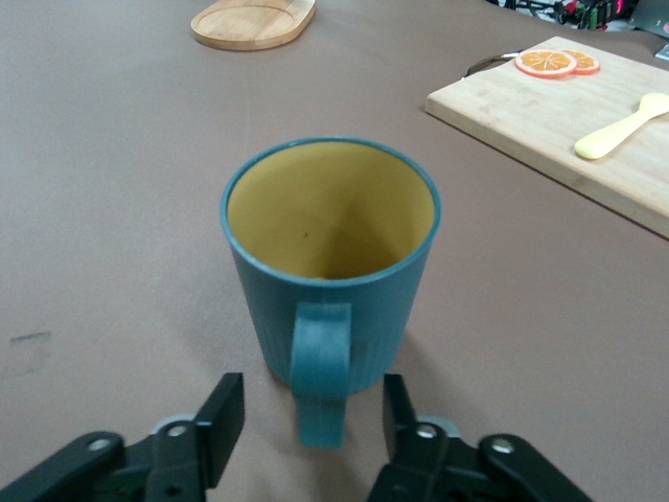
Depth to point (476,218), please. (in cm) No need to be exact.
=> 29 cm.
Need depth of point (469,55) from the camera. (in cm) No need to be exact.
=> 47 cm.
is the cup seen at (329,252) nearer to camera compared to point (523,145)
Answer yes or no.
=> Yes.
So which is further, point (316,37) or point (500,114)?
=> Point (316,37).
Range to point (320,211) (cm)? No need to be exact.
=> 20 cm.
What is the depth value of point (648,60) (cm)? No need to be exact.
=> 47 cm.
Give me the direct distance from the cup seen at (329,252) to point (320,211). (in cm) No need to be exact.
=> 3 cm.
Give the 3D distance separating point (648,60) and point (316,37). (in cm) No need to be exact.
=> 39 cm.
